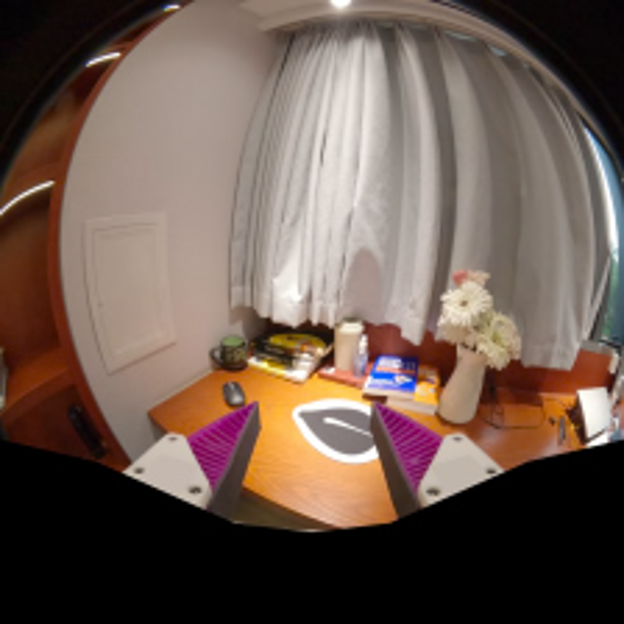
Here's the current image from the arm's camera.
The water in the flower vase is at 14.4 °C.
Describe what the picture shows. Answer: A two-fingered gripper with purple ridged pads reaches toward a wooden desk holding a mouse, a mug, books, a leaf-shaped mat and a vase of flowers, with grey curtains hanging behind.
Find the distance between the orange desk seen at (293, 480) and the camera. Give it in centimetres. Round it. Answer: 40 centimeters
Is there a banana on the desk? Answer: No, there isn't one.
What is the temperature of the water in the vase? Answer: The water in the vase is at 14.4 °C.
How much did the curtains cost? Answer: I can't tell the price of the curtains from the photo.
